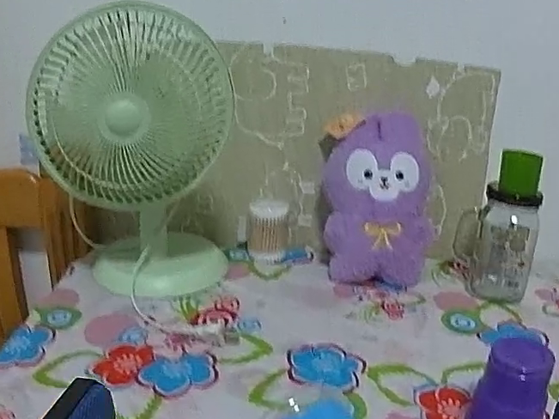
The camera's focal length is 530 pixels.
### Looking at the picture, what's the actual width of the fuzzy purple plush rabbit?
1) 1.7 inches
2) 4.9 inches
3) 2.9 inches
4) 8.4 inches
2

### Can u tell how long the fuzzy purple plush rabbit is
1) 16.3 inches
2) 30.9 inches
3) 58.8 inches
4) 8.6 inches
4

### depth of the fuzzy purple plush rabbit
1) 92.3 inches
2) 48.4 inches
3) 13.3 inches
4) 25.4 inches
4

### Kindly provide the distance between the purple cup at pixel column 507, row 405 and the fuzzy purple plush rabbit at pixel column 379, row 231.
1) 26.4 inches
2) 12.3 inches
2

